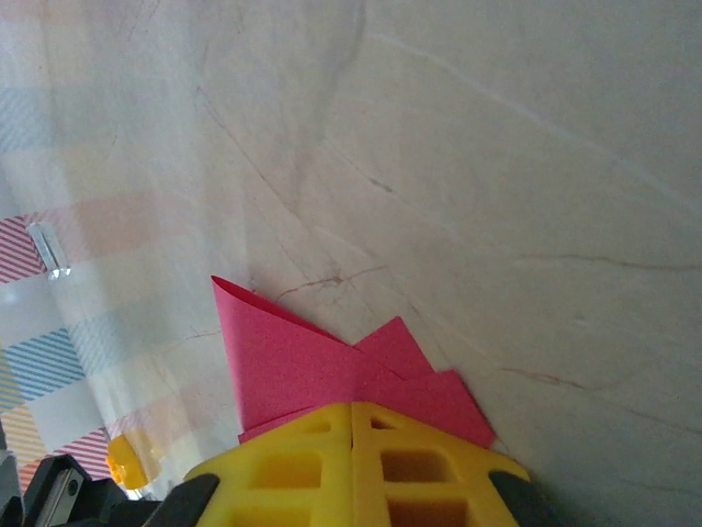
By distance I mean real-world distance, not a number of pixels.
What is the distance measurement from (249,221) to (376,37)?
2.21 inches

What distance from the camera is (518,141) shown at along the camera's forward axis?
5.0cm

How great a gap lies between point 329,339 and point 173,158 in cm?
7.5

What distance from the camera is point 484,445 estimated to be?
6.9 centimetres

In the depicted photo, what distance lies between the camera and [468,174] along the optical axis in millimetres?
56

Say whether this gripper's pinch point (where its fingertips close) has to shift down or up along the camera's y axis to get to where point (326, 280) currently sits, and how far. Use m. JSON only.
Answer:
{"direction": "up", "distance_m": 0.032}

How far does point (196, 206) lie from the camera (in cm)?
12.5

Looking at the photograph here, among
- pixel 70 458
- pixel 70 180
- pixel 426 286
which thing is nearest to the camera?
pixel 426 286

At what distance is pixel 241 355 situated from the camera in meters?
0.114

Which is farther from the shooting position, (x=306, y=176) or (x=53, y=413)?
(x=53, y=413)

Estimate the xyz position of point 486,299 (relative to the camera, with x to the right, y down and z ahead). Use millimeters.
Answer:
(20, 5, 60)

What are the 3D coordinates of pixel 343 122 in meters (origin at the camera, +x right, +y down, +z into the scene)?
(0.000, -0.023, 0.070)

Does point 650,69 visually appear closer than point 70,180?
Yes

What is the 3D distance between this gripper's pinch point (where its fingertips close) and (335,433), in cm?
1.8

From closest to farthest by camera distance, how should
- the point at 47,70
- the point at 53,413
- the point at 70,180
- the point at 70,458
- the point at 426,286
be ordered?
the point at 426,286
the point at 70,458
the point at 47,70
the point at 70,180
the point at 53,413

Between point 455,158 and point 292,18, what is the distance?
39 mm

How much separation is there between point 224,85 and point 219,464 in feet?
0.248

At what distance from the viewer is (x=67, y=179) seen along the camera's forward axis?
255mm

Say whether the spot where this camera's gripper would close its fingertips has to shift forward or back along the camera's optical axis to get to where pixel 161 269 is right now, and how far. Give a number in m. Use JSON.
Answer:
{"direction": "forward", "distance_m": 0.077}

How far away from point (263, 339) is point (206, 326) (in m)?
0.053

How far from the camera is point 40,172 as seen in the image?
0.328m

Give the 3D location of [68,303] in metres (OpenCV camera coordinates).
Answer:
(-0.299, 0.041, 0.460)

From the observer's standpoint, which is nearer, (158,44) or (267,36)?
(267,36)

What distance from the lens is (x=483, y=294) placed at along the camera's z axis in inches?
2.38

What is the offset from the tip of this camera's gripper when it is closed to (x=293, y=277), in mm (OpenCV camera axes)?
(-13, -32, 4)

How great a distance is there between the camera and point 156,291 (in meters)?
0.185
